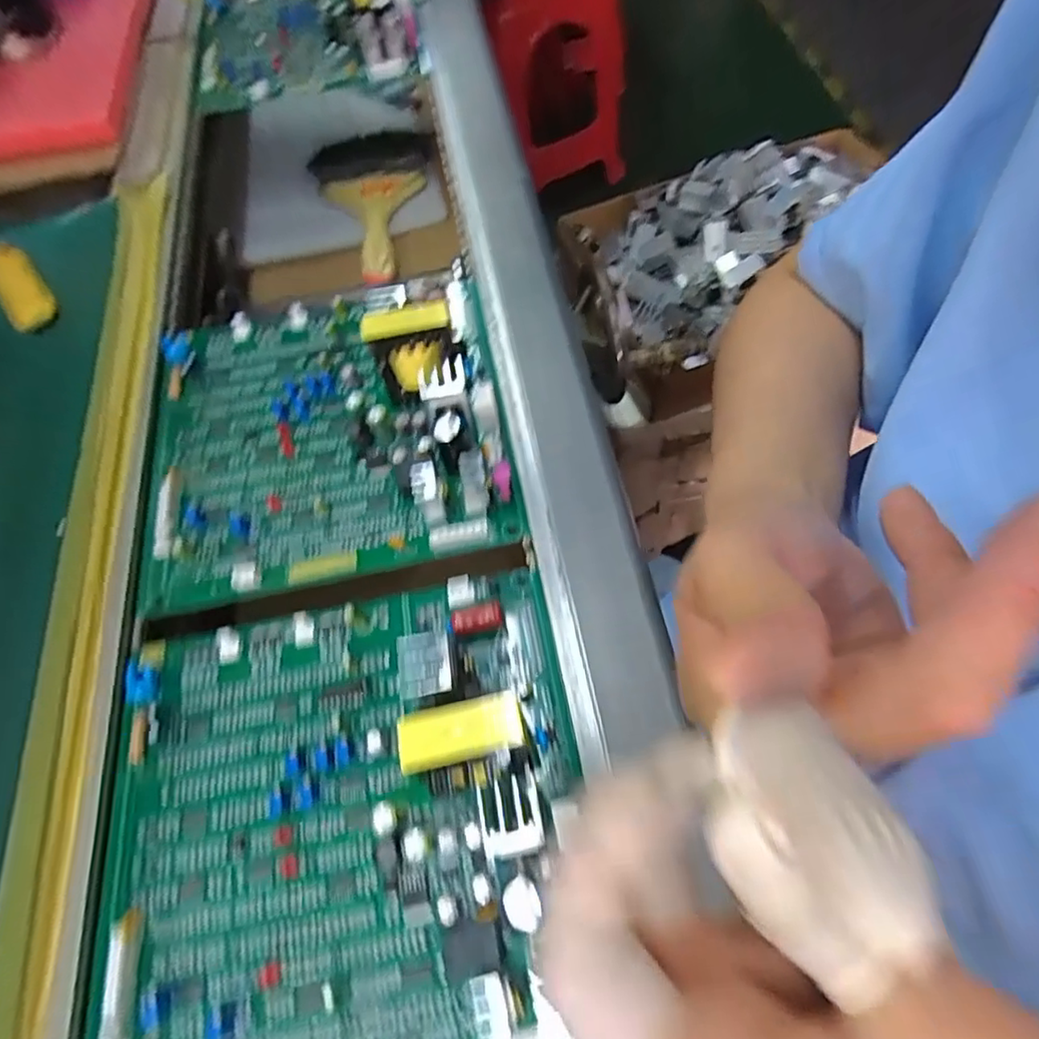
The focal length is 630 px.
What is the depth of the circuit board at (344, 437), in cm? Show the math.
Opposite edges: (139, 574), (521, 492)
Actual span ≈ 19.8 cm
Span in the image = √((521 − 139)² + (574 − 492)²) = 391 px
Distance = focal length × actual span / span in the image = 630 × 19.8 / 391 = 31.9 cm
